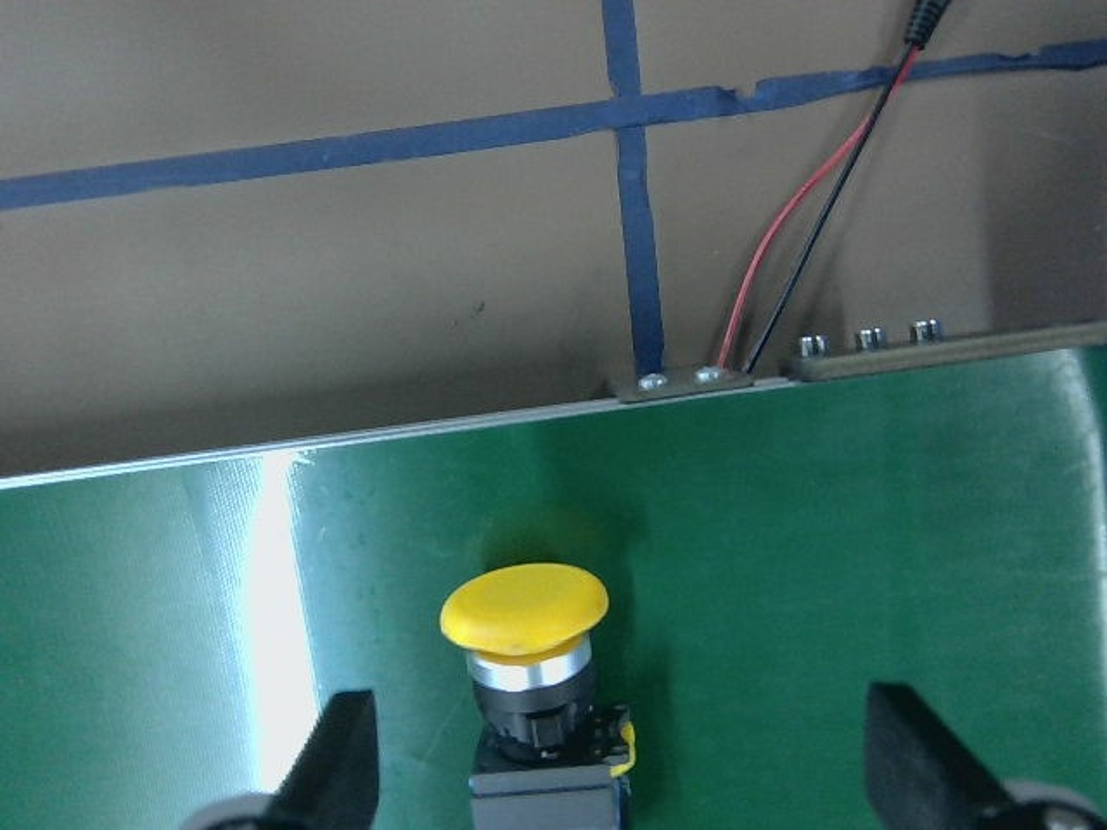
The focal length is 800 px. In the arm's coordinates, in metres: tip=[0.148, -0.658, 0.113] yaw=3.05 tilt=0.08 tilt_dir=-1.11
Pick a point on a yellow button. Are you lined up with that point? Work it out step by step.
Yellow button: at (524, 609)
Where the gripper would land: (611, 626)
Gap right in the image ≈ -0.020 m
Gap up in the image ≈ 0.010 m
Image right, in the arm's axes = (cos(yaw), sin(yaw)) = (cos(3.05), sin(3.05)) = (-0.996, 0.091)
Image up, in the arm's axes = (-sin(yaw), cos(yaw)) = (-0.091, -0.996)
Move = gap right × image right + gap up × image up = -0.020 × (-0.996, 0.091) + 0.010 × (-0.091, -0.996) = (0.019, -0.012) m
New position = tip + move = (0.148, -0.658) + (0.019, -0.012) = (0.167, -0.670) m
Distance to move = √(0.019² + (-0.012)²) = 0.022 m
Lined up (within 0.02 m)? 0.022 ≥ 0.02, so no
